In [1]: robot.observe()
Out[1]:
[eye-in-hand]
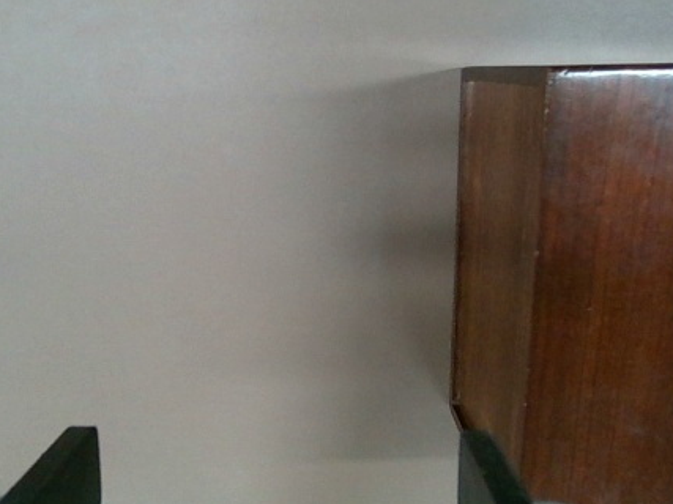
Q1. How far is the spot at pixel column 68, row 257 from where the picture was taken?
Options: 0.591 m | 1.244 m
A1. 0.591 m

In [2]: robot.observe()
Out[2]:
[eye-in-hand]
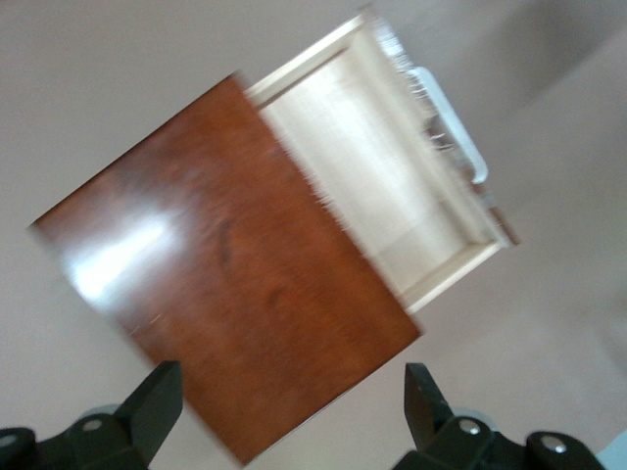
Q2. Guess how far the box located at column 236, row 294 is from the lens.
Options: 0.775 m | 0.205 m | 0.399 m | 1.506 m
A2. 0.399 m

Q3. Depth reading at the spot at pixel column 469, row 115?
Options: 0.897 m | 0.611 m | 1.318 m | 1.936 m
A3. 0.611 m

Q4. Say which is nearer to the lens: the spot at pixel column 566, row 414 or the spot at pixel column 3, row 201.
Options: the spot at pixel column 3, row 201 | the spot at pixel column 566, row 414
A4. the spot at pixel column 3, row 201

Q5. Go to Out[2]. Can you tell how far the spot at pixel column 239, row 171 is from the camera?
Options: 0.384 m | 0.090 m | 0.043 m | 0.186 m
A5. 0.384 m

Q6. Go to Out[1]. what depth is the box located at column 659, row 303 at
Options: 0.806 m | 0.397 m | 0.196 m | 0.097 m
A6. 0.397 m

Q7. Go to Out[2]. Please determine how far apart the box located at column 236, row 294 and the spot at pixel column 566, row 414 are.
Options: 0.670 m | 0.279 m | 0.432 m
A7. 0.670 m

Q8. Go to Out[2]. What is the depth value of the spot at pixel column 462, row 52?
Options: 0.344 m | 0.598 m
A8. 0.598 m

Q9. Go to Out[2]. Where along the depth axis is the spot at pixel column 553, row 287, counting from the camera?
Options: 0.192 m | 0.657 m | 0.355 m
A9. 0.657 m

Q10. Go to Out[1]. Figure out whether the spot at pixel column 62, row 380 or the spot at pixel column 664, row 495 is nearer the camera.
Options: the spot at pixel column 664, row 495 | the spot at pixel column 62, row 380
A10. the spot at pixel column 664, row 495

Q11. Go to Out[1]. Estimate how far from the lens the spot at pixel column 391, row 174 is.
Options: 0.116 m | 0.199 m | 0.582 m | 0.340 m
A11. 0.582 m

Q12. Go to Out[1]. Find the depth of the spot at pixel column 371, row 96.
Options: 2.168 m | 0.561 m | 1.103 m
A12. 0.561 m

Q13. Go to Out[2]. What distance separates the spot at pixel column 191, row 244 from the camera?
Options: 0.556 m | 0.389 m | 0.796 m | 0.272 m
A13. 0.389 m

